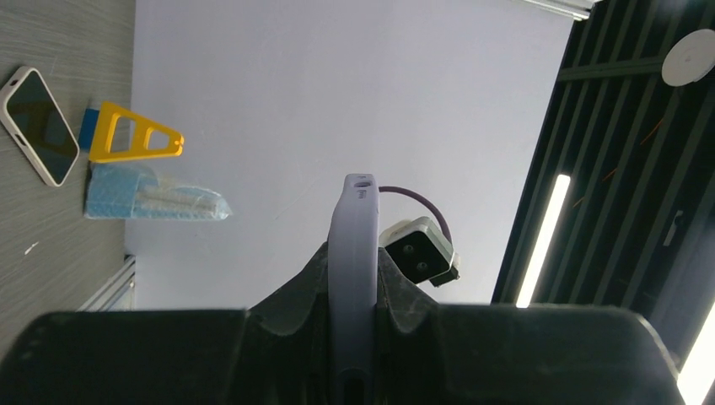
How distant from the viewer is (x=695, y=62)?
5.268 feet

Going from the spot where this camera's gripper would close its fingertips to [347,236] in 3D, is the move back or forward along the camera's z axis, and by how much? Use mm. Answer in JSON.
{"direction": "back", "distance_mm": 49}

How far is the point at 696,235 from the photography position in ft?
5.199

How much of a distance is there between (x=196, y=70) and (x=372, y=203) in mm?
770

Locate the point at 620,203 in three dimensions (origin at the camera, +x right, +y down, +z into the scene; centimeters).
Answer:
(145.0, 0.1, 198.4)

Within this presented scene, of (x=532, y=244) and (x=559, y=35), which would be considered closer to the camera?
(x=559, y=35)

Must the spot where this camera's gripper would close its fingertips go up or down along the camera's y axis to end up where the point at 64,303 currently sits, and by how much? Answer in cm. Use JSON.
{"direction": "down", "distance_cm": 14.1}

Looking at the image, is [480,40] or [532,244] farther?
[532,244]

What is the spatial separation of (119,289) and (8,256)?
0.369 meters

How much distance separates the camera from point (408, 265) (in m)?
0.293

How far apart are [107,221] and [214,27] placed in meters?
0.433

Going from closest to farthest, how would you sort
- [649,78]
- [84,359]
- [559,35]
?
[84,359] → [559,35] → [649,78]

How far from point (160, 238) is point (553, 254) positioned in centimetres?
235.5

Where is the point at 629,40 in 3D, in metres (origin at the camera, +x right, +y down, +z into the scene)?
(1.539, -0.921, 2.038)

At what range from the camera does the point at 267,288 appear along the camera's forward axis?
0.908m

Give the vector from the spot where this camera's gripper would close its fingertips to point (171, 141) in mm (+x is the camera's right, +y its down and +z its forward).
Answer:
(-296, -118, 432)

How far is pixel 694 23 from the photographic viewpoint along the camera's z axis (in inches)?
68.08

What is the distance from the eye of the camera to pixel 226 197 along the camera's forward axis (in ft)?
2.716

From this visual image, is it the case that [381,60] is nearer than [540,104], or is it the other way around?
[381,60]

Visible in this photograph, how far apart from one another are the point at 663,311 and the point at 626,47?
56.94 inches

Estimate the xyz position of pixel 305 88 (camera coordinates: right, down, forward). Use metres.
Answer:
(-0.113, -0.251, 0.792)

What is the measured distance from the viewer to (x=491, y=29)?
2.699ft

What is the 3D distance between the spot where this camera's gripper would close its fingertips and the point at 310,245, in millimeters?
759

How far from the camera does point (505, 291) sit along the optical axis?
291.6cm

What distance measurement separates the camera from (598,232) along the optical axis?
2025mm

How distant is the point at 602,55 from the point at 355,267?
2738 mm

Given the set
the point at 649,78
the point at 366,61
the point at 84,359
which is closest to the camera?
the point at 84,359
